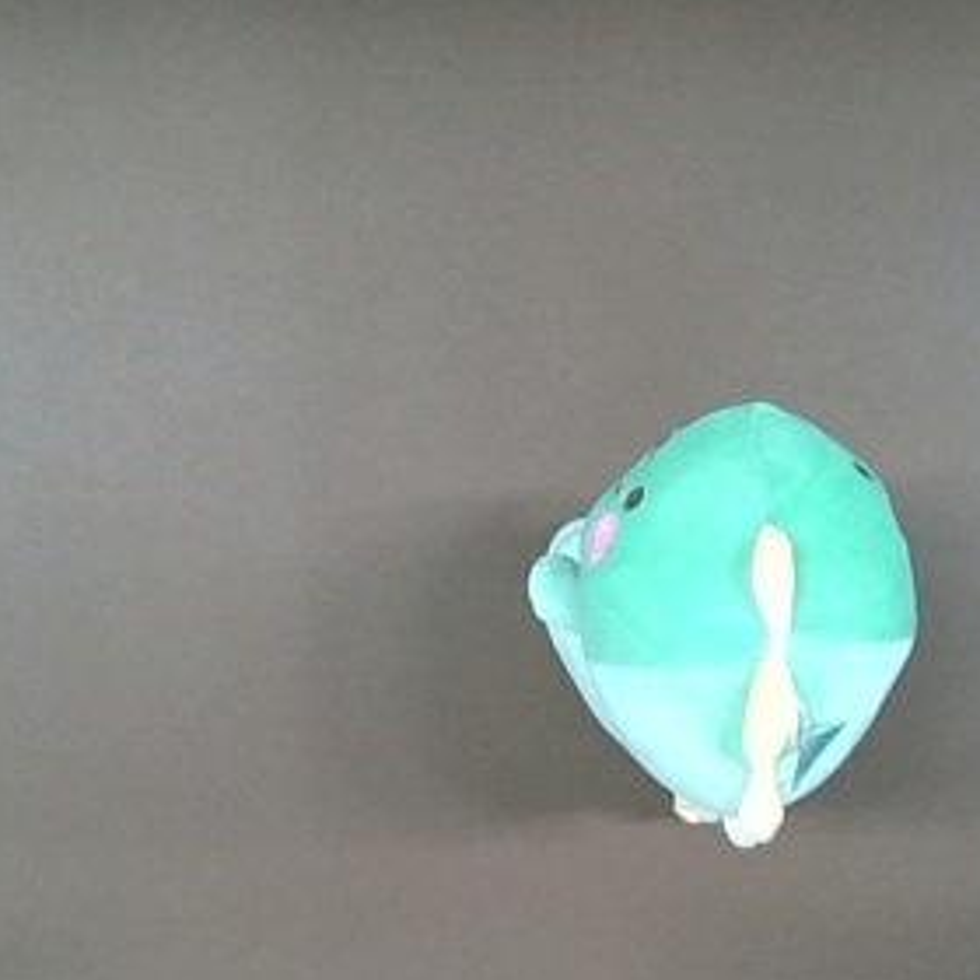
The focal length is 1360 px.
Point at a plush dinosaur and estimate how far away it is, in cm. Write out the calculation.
Position in the image: (729, 617)
Opposite edges: (610, 733), (885, 491)
Apparent size = √((885 − 610)² + (733 − 491)²) = 366 px
Real size ≈ 11.3 cm
Depth = focal length × real size / apparent size = 1360 × 11.3 / 366 = 42.0 cm
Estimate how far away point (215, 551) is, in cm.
57.3
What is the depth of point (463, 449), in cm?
56.3
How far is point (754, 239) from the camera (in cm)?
54.6
